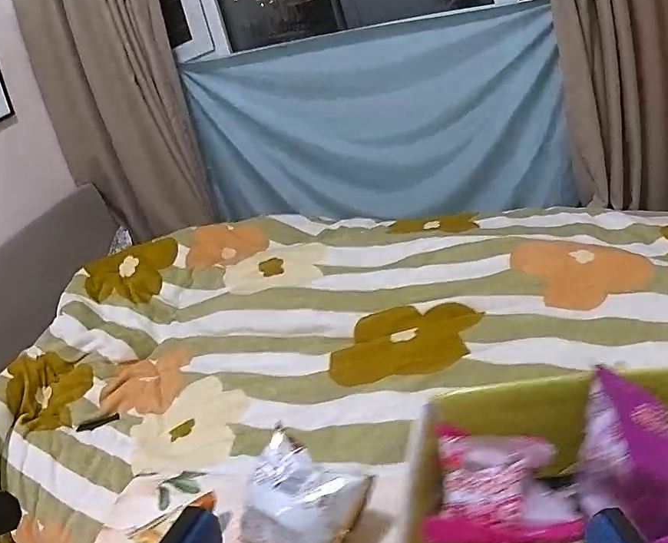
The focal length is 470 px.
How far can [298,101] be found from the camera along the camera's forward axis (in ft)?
4.970

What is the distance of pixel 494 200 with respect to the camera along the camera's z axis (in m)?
1.492

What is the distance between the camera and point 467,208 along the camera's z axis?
5.043 ft

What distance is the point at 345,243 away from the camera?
124.8cm

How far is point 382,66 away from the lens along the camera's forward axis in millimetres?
1386

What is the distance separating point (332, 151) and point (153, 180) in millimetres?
619

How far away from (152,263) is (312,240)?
475 mm

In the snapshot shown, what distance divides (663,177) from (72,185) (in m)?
2.036

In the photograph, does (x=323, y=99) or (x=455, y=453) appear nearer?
(x=455, y=453)

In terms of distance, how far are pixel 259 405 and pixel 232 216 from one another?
110.3cm

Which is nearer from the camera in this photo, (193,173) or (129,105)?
(129,105)

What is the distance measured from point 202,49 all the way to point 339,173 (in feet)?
2.227

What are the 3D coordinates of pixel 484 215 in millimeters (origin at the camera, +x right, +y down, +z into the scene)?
(412, -168, 1270)

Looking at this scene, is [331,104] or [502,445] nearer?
[502,445]

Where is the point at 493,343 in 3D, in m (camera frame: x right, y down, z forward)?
(0.277, 0.121, 0.784)

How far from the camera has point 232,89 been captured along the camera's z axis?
153.9 cm

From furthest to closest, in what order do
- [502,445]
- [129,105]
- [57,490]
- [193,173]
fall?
[193,173] > [129,105] > [57,490] > [502,445]

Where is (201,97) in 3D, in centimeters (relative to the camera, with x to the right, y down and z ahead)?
(-47.9, -64.0, 157.1)

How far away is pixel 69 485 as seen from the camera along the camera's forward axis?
2.591 ft

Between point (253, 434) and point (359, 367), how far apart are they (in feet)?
0.735

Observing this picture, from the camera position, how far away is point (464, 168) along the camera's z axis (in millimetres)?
1474

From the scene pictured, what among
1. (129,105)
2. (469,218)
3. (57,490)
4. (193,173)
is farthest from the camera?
(193,173)

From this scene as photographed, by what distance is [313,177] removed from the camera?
1.649 m
